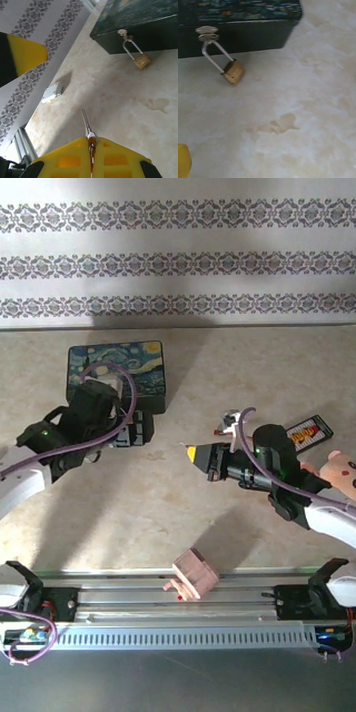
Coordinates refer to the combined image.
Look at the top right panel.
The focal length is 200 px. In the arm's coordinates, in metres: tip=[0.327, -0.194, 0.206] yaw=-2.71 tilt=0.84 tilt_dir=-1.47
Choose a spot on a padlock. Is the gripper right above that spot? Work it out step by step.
Padlock: at (233, 72)
Going straight down, the gripper lands at: (241, 150)
Error right in the picture ≈ -0.022 m
Error up in the picture ≈ 0.105 m
Picture right, in the arm's axes = (cos(yaw), sin(yaw)) = (cos(-2.71), sin(-2.71)) = (-0.908, -0.418)
Picture up, in the arm's axes = (-sin(yaw), cos(yaw)) = (0.418, -0.908)
Move = error right * picture right + error up * picture up = -0.022 * (-0.908, -0.418) + 0.105 * (0.418, -0.908) = (0.064, -0.086) m
New position = tip + move = (0.327, -0.194) + (0.064, -0.086) = (0.391, -0.280) m
Distance to move = sqrt(0.064^2 + (-0.086)^2) = 0.107 m
Lined up (within 0.02 m)? 0.107 >= 0.02, so no
